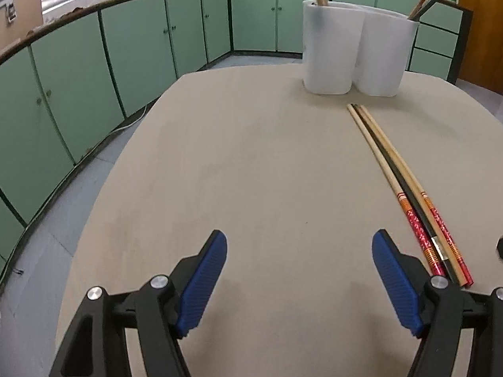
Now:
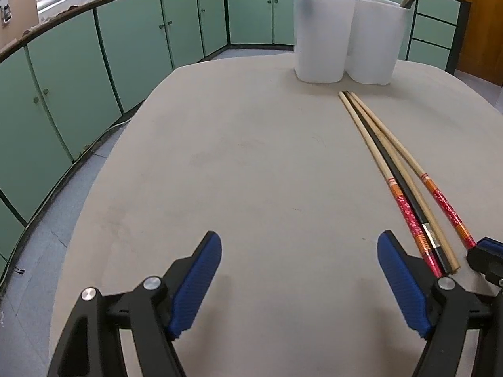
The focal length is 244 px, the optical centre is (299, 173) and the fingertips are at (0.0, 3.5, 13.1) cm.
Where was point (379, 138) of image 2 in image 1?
[388, 152]
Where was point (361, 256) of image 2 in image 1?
[364, 265]
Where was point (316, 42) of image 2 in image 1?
[325, 53]
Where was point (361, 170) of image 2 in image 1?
[371, 184]
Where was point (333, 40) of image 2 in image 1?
[342, 52]
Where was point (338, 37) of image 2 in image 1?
[347, 49]
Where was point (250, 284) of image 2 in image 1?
[257, 290]
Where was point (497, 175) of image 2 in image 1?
[498, 187]
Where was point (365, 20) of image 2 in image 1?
[374, 33]
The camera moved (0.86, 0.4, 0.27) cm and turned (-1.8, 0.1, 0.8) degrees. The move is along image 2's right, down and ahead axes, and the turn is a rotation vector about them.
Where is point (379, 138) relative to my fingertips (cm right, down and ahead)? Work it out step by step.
Same point in image 1: (388, 152)
Lens distortion: small
Corrected for the turn = (388, 152) rotated by (1.8, -0.1, -0.8) degrees = (387, 143)
Disparity in x = 387 - 379 = 8 px, too small to triangulate
Estimated depth ≈ 21.5 cm
Right of the camera ≈ 7.3 cm
Down from the camera ≈ -3.2 cm
Offset = (right, down, depth) - fingertips = (7.3, -3.2, 21.5) - (0.0, 3.5, 13.1) = (7.3, -6.7, 8.4) cm
Would the fingertips close on that exact spot? no
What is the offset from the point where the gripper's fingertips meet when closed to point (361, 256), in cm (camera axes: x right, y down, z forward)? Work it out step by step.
Same point in image 1: (364, 265)
Lens distortion: too large to triangulate
Estimated depth ≈ 13.7 cm
Right of the camera ≈ 3.7 cm
Down from the camera ≈ 5.0 cm
Offset = (right, down, depth) - fingertips = (3.7, 5.0, 13.7) - (0.0, 3.5, 13.1) = (3.7, 1.5, 0.6) cm
Would the fingertips close on that exact spot? maybe
